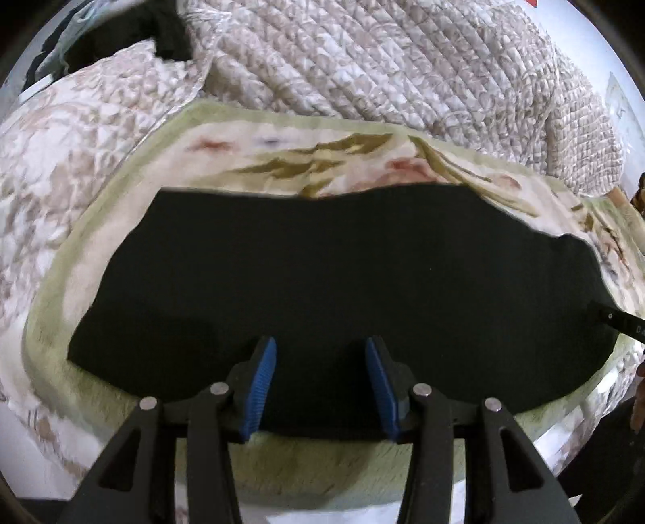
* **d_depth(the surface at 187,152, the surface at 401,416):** 166 mm
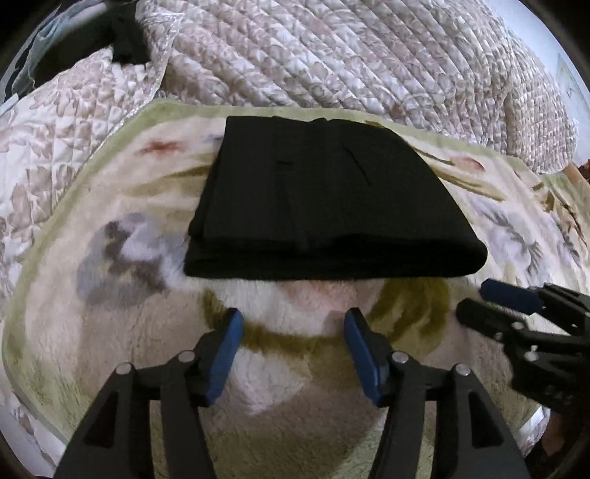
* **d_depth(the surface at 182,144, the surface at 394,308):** 111 mm
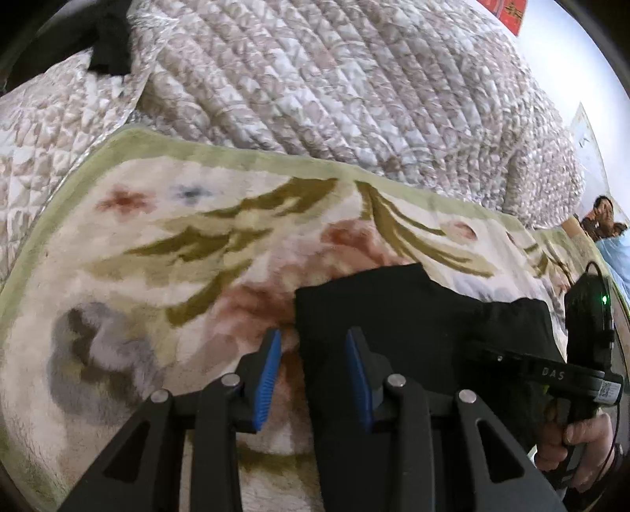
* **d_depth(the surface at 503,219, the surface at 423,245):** 164 mm
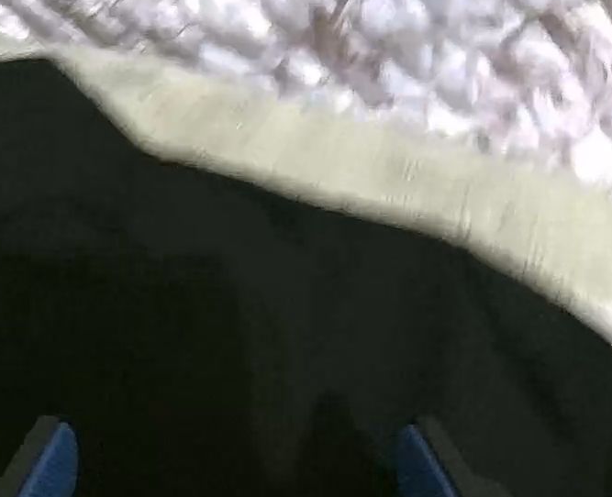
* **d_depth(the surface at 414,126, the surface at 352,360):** 97 mm
